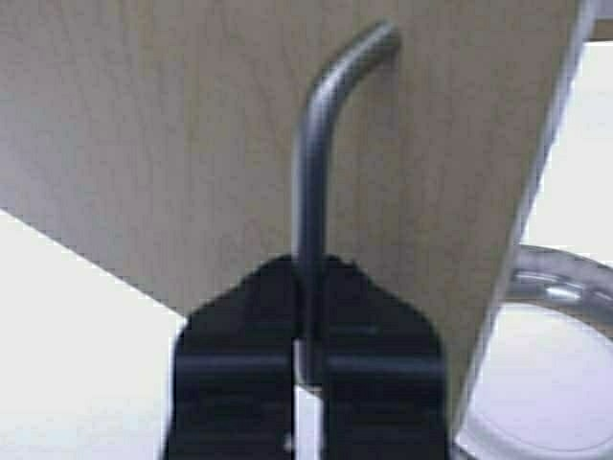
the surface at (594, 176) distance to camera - 0.863 m
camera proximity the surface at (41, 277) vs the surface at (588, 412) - The surface at (588, 412)
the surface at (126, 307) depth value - 0.691 m
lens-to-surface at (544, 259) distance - 0.670 m
